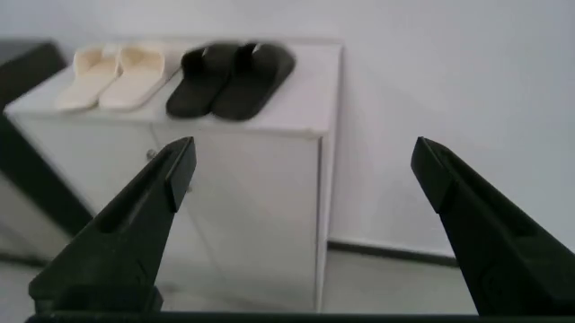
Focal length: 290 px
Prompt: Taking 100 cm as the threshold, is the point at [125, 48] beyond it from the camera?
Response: No.

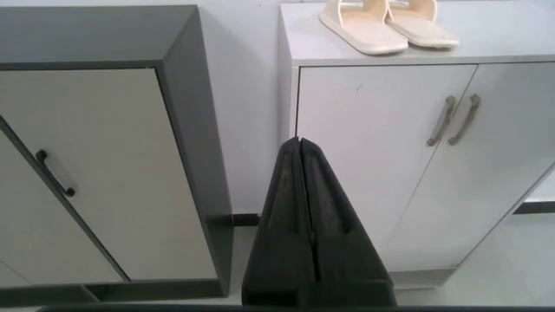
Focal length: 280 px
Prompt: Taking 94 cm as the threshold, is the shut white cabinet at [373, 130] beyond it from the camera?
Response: No.

